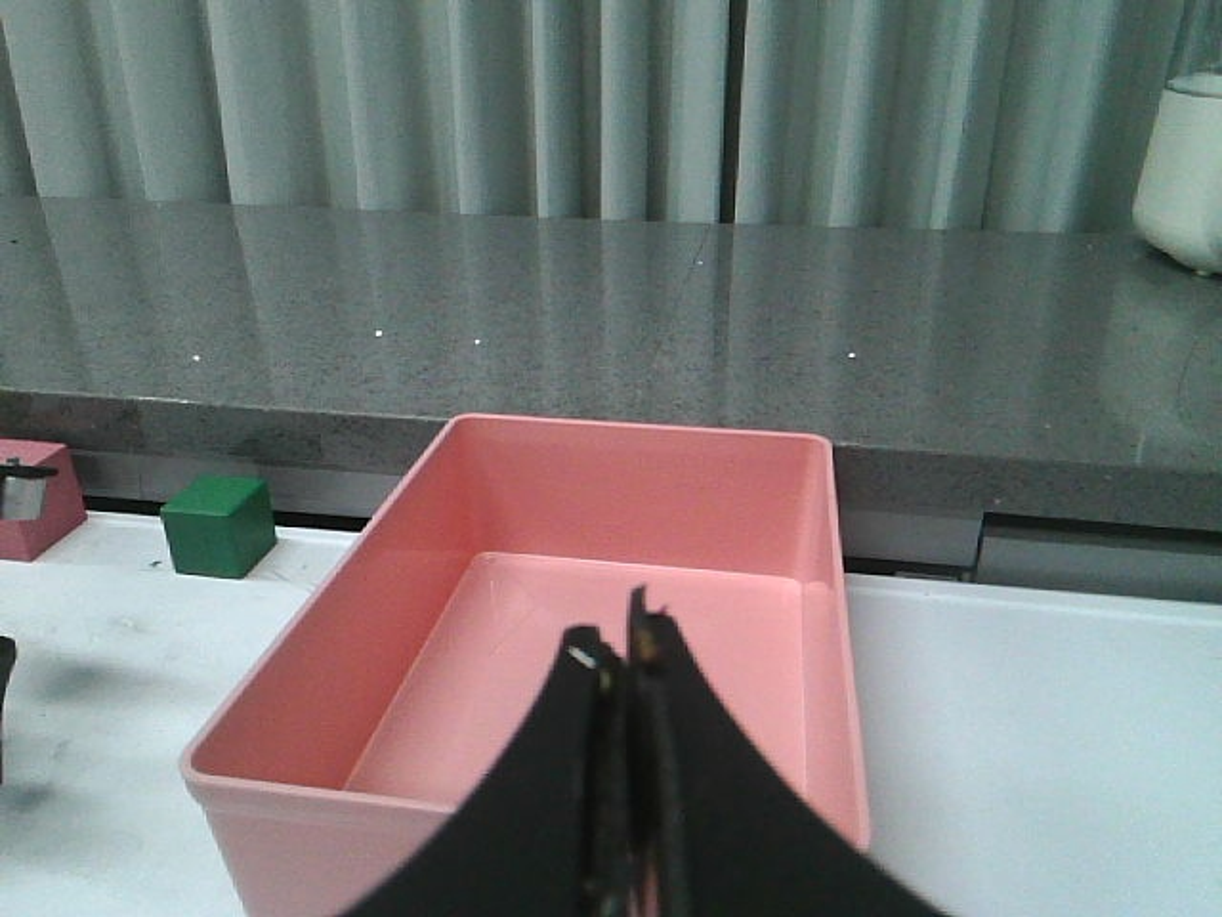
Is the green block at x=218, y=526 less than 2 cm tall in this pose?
No

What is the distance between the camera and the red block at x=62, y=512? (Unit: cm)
67.1 cm

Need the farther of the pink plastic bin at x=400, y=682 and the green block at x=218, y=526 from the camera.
The green block

